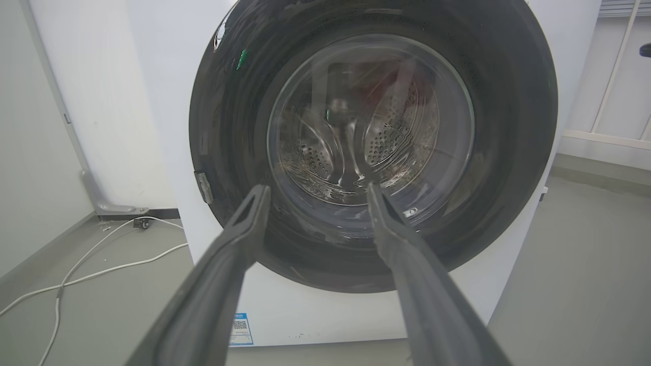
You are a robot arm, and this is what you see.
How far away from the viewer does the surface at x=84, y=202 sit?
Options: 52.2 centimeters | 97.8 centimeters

97.8 centimeters

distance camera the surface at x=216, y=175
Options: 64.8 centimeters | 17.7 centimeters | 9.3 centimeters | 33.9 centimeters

33.9 centimeters

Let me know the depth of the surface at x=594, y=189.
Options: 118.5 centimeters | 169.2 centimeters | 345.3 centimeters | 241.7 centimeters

118.5 centimeters

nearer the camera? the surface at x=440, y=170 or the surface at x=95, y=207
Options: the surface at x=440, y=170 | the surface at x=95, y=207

the surface at x=440, y=170

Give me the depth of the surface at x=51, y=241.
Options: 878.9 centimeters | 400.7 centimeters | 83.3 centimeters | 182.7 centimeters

83.3 centimeters

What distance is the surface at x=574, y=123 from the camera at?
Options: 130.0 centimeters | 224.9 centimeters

130.0 centimeters

